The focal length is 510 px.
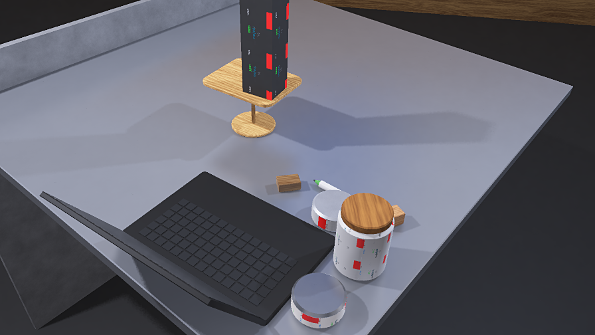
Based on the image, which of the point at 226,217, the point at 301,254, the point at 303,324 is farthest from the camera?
the point at 226,217

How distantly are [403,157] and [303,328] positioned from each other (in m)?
0.49

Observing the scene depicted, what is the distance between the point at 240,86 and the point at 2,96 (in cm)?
62.1

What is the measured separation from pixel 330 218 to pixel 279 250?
110 mm

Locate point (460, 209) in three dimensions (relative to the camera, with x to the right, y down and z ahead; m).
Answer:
(0.317, 0.081, 0.992)

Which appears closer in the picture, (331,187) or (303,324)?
(303,324)

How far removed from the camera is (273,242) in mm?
890

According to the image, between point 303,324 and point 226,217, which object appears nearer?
point 303,324

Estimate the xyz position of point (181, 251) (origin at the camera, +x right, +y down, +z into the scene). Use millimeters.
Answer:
(-196, 142, 865)

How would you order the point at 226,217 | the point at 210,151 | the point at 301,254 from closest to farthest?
the point at 301,254
the point at 226,217
the point at 210,151

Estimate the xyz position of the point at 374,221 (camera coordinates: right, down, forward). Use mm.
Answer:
(118, 83, 780)

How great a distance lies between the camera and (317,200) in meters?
0.94

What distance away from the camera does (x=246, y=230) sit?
2.983 feet

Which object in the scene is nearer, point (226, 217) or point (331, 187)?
point (226, 217)

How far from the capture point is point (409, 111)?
1266mm

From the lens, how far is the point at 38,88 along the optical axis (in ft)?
4.23

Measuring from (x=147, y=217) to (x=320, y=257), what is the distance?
0.32 meters

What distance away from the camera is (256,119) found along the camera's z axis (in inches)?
47.14

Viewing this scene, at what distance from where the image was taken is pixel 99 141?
1.12 m

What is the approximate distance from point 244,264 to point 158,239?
161 millimetres

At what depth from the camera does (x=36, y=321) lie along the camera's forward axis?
1685mm

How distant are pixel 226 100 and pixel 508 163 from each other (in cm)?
67.5

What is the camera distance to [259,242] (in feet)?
2.91
